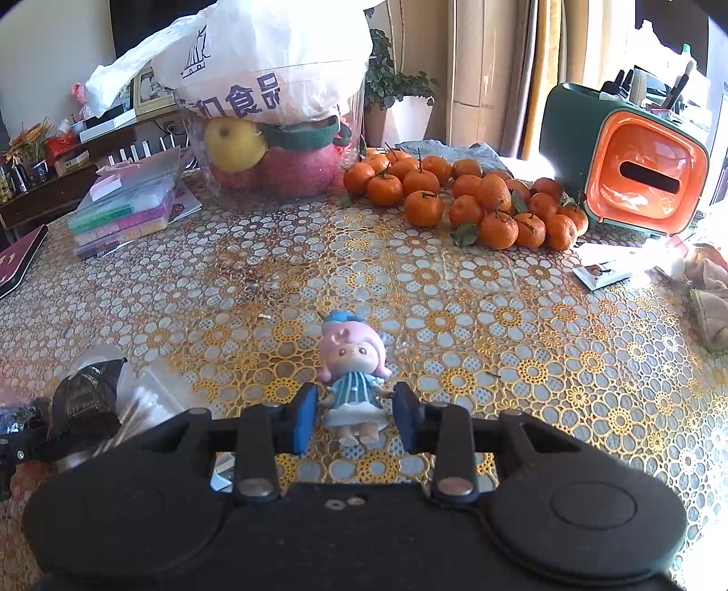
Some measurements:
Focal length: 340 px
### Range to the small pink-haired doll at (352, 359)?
144 millimetres.

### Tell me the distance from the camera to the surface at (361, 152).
362 millimetres.

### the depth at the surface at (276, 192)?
332 millimetres.

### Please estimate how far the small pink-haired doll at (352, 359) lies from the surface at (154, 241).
282 millimetres.

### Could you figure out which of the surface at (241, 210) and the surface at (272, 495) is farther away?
The surface at (241, 210).

